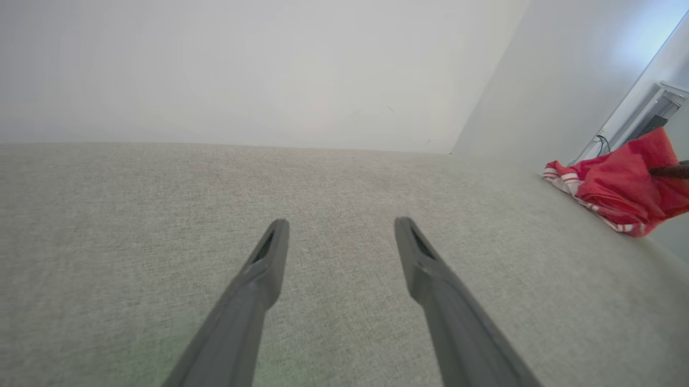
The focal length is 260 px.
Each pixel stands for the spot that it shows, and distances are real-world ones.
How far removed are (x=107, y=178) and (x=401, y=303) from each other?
23.2 cm

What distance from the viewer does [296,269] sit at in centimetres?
16.5

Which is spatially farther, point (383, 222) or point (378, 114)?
point (378, 114)

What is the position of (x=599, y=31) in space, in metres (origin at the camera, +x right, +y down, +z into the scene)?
(0.739, -0.439, 0.723)

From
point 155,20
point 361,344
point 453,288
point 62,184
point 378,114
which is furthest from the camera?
point 378,114

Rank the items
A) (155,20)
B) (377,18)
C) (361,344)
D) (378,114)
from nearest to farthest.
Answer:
(361,344) < (155,20) < (377,18) < (378,114)

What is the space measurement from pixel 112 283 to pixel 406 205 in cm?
22.0

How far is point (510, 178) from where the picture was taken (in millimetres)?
417

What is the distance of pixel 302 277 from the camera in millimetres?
162

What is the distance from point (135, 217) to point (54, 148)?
0.138 metres

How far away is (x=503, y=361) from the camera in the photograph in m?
0.053

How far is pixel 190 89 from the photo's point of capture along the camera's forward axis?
38.6cm

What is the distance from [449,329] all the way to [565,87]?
3.462ft

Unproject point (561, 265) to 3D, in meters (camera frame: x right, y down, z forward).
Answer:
(0.207, 0.077, 0.244)

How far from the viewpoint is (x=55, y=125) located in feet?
1.104

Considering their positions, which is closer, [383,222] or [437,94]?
[383,222]

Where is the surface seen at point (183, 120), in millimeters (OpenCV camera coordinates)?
(-246, -98, 404)

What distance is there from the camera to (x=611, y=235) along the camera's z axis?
34.1cm

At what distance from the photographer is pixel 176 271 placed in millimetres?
146

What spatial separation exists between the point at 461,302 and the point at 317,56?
44.8 centimetres

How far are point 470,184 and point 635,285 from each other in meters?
0.194

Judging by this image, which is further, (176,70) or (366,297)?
(176,70)

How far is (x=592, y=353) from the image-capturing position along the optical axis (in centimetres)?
17.2
